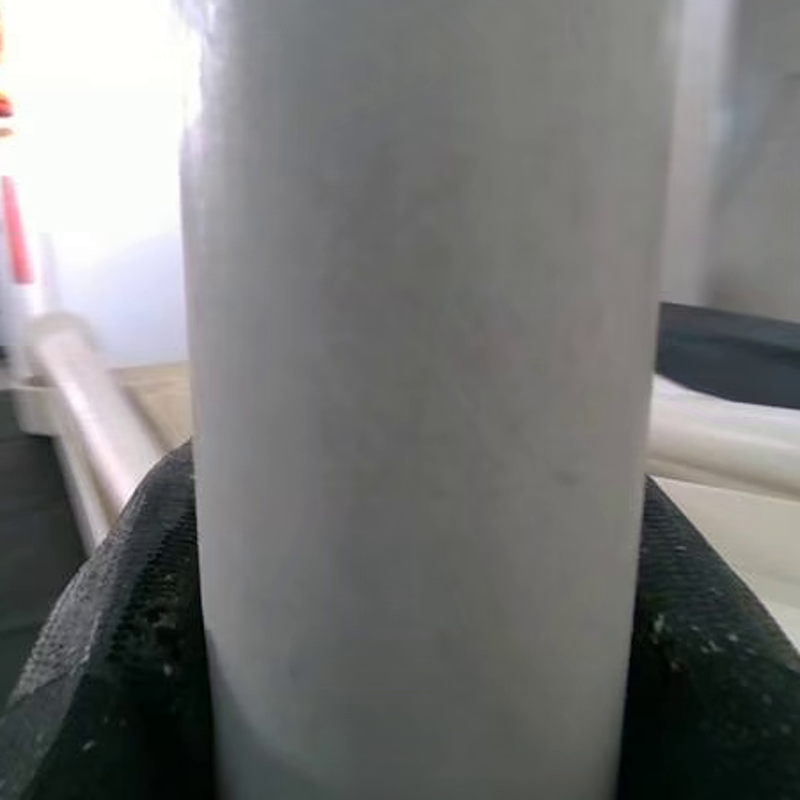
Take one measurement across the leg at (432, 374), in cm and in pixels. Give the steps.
Actual size: about 3.8 cm
Opposite edges: (194, 374), (651, 374)
Apparent size = 651 - 194 = 457 px
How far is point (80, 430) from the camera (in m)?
0.365
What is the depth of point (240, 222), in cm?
5.7
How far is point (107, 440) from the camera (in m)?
0.342
